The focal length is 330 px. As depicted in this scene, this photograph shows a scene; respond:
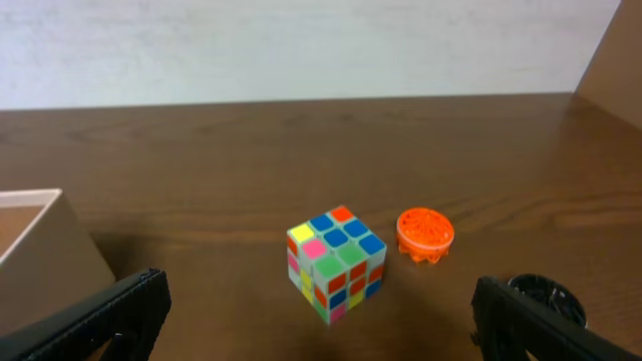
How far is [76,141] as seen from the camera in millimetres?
470

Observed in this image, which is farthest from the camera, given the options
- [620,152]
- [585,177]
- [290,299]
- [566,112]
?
[566,112]

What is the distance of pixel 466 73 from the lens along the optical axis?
573 mm

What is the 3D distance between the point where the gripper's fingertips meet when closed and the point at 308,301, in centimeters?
18.0

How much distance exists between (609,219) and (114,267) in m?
0.49

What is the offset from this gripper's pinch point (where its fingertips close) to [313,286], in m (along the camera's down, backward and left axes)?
(0.044, -0.144, 0.003)

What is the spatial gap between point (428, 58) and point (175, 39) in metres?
0.41

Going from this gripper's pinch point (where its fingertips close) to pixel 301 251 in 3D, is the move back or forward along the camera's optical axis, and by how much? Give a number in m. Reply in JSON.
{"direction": "forward", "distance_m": 0.141}

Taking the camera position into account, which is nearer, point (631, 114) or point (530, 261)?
point (530, 261)

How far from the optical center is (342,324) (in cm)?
24.7

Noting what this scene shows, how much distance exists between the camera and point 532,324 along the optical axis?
69 millimetres

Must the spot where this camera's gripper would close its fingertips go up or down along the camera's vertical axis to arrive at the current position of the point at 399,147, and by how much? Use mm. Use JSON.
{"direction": "up", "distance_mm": 78}

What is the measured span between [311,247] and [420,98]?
44.8cm

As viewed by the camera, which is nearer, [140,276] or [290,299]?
[140,276]

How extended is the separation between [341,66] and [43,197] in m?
0.45

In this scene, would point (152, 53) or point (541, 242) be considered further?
point (152, 53)

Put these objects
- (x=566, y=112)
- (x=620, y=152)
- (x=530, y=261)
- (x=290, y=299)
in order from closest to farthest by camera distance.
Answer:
(x=290, y=299)
(x=530, y=261)
(x=620, y=152)
(x=566, y=112)

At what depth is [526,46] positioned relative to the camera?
553mm

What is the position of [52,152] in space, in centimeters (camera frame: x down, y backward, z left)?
(-3.6, -44.5, 36.7)

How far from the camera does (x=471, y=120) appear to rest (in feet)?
1.71

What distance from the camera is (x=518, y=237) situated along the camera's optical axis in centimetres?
31.7

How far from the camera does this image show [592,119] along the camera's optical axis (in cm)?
52.4

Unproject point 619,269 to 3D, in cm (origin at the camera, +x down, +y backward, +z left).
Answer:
(8.0, -28.6, -26.7)

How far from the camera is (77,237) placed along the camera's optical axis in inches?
9.20

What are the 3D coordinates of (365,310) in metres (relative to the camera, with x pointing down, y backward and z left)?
(0.104, -0.256, -0.038)

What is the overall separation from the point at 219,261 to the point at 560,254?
0.32 metres

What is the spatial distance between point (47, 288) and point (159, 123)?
0.36m
